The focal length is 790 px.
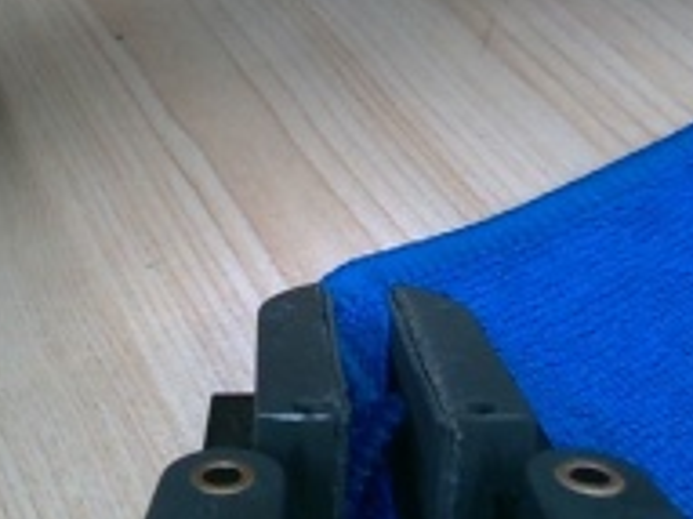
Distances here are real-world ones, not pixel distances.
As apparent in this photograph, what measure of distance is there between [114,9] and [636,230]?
0.13 metres

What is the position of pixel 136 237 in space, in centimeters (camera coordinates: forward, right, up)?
(15.1, -4.1, 0.4)

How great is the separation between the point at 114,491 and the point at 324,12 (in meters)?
0.12

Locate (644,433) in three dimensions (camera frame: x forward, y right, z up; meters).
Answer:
(0.112, 0.041, -0.024)

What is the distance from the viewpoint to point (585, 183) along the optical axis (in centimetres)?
15.4

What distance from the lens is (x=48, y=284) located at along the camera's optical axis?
14.5 centimetres

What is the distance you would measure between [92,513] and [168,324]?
0.04 meters

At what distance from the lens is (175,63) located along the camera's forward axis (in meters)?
0.18

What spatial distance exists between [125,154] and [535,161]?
0.08 metres

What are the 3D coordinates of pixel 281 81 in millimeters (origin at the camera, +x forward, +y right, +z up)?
(173, -15, 39)

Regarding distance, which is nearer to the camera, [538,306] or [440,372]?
[440,372]

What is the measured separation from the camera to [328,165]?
0.524ft

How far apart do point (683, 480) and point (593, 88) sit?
9.1 centimetres

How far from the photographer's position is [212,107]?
0.17m

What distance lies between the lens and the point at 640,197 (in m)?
0.15

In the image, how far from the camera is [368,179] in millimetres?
157

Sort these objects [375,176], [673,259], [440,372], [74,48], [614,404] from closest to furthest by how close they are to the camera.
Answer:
[440,372], [614,404], [673,259], [375,176], [74,48]

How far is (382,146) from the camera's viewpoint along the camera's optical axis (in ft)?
0.53

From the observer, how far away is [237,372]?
135 mm

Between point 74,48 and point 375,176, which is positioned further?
point 74,48

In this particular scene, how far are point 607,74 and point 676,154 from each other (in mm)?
26

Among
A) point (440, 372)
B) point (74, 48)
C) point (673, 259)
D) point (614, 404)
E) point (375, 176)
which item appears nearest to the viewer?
point (440, 372)

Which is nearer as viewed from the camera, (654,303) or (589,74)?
(654,303)
